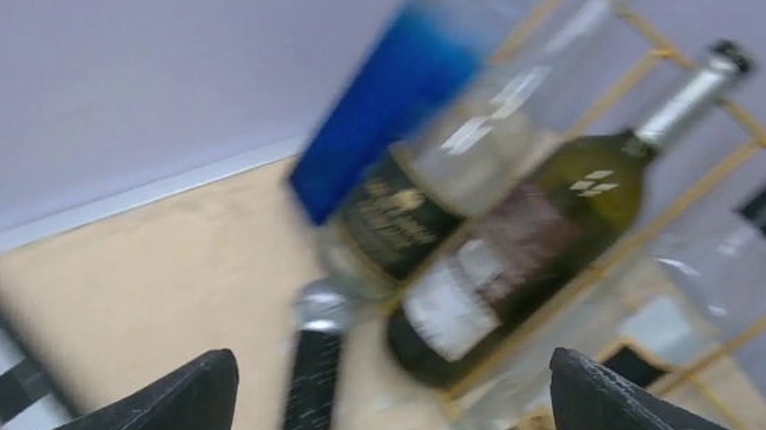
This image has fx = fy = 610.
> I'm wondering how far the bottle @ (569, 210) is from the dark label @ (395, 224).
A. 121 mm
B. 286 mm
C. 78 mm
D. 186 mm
A
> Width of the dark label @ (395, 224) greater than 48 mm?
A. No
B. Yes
B
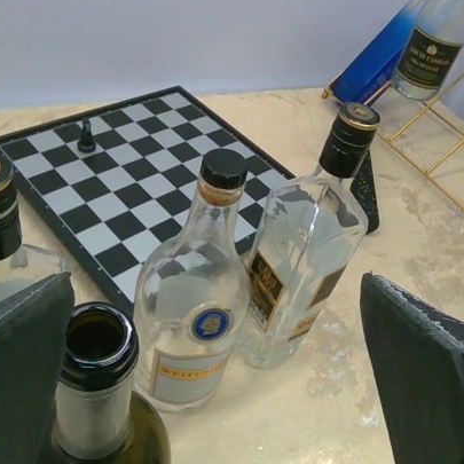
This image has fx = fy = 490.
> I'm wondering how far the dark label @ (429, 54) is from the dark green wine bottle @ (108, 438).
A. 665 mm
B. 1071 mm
A
